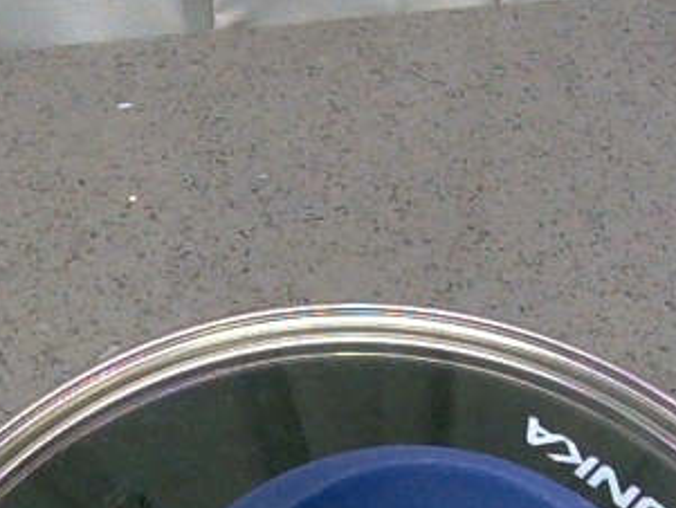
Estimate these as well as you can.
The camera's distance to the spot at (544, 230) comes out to 309 millimeters.
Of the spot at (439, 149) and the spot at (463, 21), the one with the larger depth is the spot at (463, 21).
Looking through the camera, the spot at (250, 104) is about 348 millimeters away.
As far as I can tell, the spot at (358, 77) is 361 millimeters from the camera.
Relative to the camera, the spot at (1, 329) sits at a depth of 272 millimeters.
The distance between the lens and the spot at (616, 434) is 149 millimeters.
